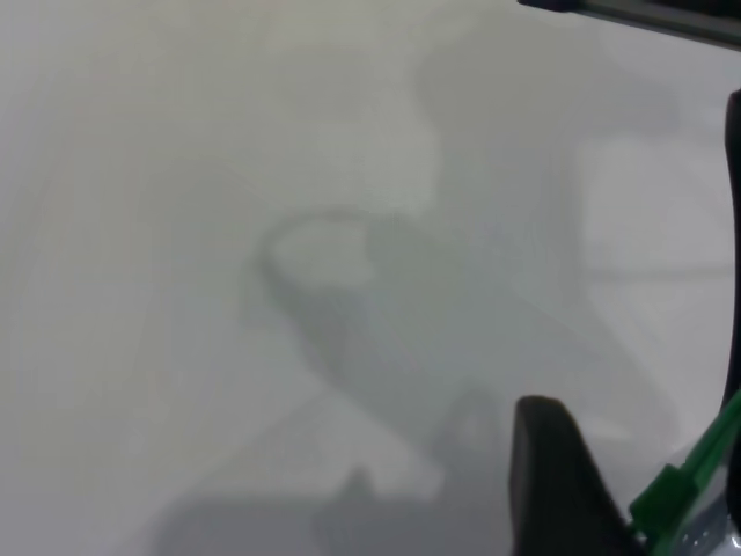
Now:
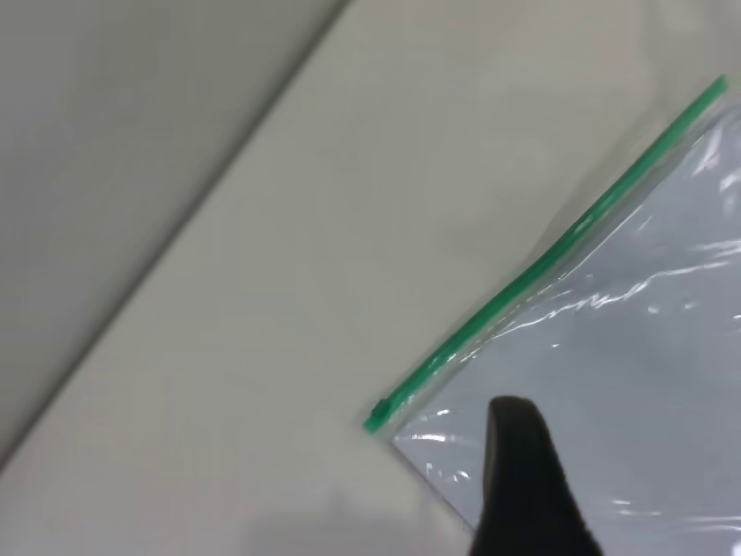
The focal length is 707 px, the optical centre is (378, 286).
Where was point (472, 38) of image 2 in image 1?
out of view
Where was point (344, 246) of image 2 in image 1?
out of view
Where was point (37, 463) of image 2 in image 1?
out of view
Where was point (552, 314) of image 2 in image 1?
out of view
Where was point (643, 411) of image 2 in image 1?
out of view
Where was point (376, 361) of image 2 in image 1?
out of view
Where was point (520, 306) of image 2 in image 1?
out of view
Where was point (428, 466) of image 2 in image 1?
out of view
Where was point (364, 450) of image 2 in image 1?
out of view
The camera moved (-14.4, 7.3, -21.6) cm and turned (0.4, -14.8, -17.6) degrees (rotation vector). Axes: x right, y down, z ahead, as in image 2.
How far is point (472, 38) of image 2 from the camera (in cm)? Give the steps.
In image 1: out of view, so can't triangulate
Depth by eye ~ 49.6 cm
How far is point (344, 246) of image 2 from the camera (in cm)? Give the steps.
In image 1: out of view, so can't triangulate
Depth by eye ~ 46.9 cm
